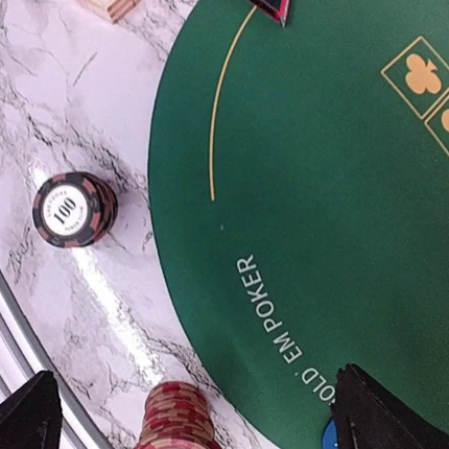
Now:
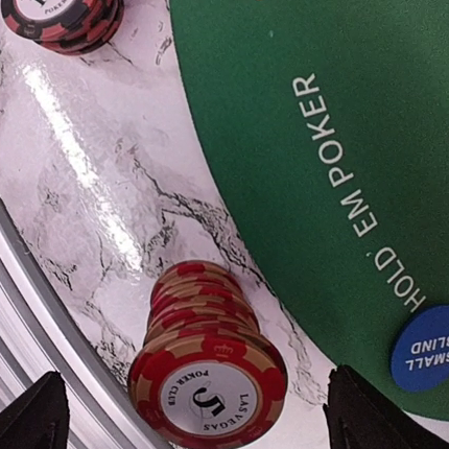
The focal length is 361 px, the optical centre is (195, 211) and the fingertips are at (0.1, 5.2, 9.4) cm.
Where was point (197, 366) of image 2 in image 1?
out of view
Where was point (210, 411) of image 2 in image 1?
out of view
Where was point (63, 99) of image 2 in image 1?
[78, 273]
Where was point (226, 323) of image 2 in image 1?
[187, 427]
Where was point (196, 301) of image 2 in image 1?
[171, 412]
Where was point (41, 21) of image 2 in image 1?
[63, 236]
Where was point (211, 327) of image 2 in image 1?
[176, 431]
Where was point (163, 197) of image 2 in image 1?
[151, 341]
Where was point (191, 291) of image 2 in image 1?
[169, 406]
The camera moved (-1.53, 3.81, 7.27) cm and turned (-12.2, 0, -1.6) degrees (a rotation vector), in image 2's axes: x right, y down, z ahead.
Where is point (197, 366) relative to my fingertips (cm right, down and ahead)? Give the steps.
Match in image 1: out of view, so can't triangulate
Depth ≈ 8.4 cm
Right of the camera ≈ 0.1 cm
Down from the camera ≈ 3.9 cm
Offset = (right, down, depth) − fingertips = (0.1, 3.9, 8.4) − (0.1, 5.2, 9.4) = (0.0, -1.3, -1.0) cm
Between the fingers? maybe
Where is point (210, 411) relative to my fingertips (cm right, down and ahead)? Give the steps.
Match in image 1: out of view, so can't triangulate
Depth ≈ 8.6 cm
Right of the camera ≈ 0.4 cm
Down from the camera ≈ 5.3 cm
Offset = (right, down, depth) − fingertips = (0.4, 5.3, 8.6) − (0.1, 5.2, 9.4) = (0.3, 0.1, -0.8) cm
Between the fingers? yes
